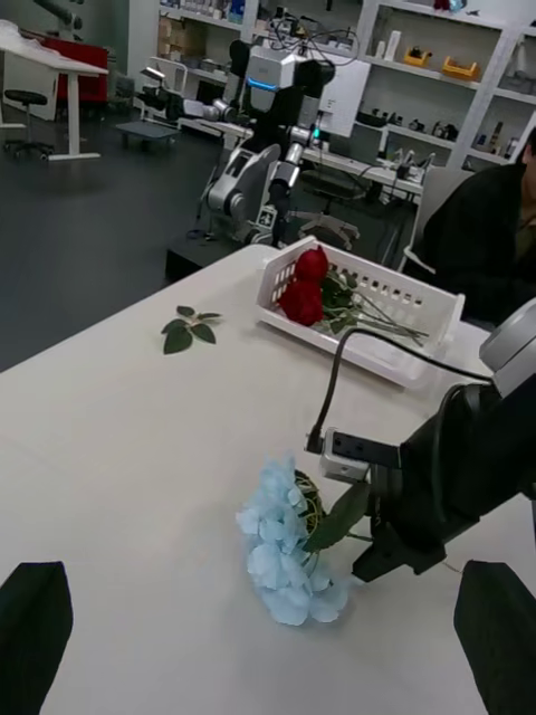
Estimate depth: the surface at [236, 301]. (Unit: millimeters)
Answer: 918 millimeters
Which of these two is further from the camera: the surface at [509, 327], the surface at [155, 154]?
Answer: the surface at [155, 154]
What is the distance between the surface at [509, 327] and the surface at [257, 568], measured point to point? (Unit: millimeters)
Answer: 281 millimeters
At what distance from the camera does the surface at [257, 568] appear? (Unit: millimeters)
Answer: 377 millimeters
